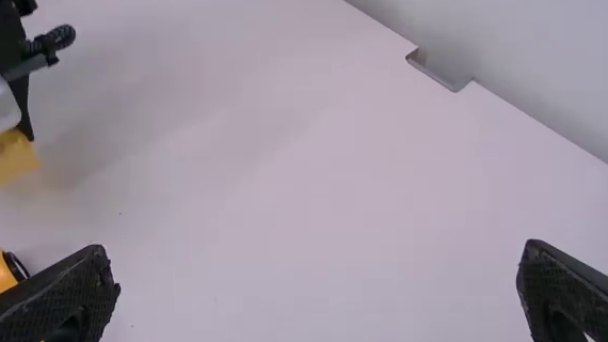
The TCP must translate sideways to align with the held yellow block at 6,160, by 195 millimetres left.
The gripper's remaining advance to be level with the held yellow block at 6,160 is 152 millimetres.
